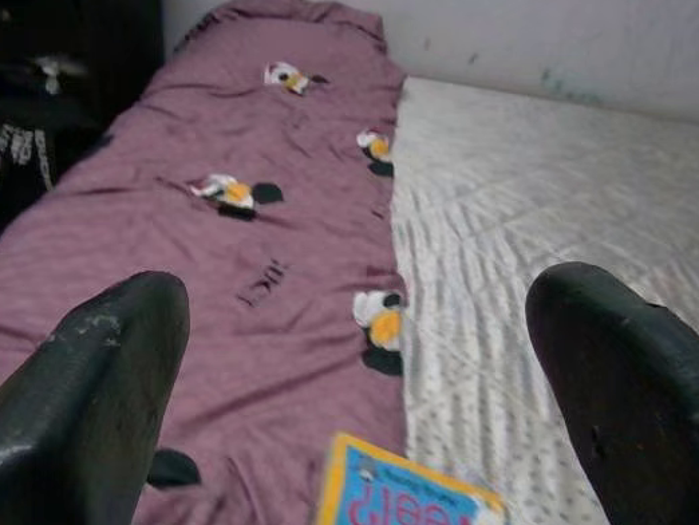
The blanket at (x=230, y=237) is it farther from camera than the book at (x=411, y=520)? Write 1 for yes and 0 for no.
1
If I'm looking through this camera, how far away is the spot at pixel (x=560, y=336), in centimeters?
It's roughly 9.2 centimeters from the lens.
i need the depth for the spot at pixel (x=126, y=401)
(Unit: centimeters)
Its depth is about 7.1 centimeters.
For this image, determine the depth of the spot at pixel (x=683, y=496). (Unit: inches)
Maybe 2.5 inches.
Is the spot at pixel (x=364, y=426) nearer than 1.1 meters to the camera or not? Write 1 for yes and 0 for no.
1
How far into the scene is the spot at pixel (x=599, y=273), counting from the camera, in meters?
0.094 meters from the camera.
